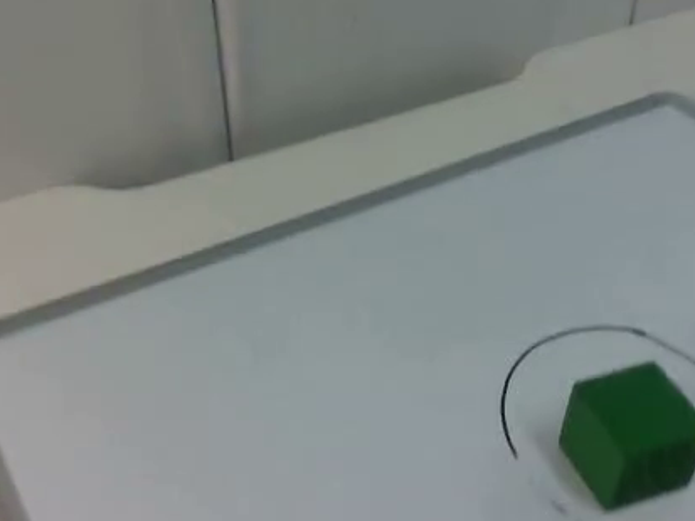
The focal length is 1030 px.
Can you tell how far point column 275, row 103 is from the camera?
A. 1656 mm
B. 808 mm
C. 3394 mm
B
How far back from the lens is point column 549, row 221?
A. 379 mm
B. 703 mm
B
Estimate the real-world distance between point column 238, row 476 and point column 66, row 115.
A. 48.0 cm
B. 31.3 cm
B
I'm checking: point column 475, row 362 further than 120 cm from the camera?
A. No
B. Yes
A
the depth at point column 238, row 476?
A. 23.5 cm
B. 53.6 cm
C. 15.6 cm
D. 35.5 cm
B
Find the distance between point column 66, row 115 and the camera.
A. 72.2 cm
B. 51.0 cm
A
